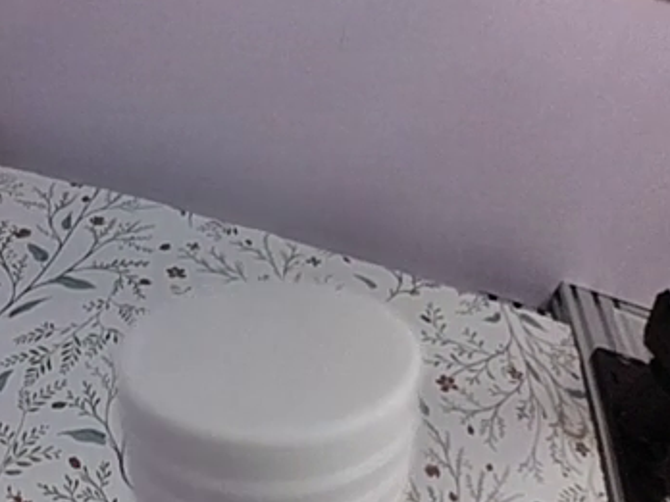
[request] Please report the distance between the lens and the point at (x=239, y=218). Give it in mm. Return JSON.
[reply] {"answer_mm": 721}
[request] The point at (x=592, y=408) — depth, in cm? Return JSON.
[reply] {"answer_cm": 55.3}
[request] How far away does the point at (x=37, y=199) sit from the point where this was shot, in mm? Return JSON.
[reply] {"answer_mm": 599}
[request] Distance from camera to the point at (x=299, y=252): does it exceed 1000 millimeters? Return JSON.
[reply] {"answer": false}
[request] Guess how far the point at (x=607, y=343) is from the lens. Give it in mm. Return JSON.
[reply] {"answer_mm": 650}
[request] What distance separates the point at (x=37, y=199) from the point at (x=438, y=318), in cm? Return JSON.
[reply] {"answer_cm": 40.3}
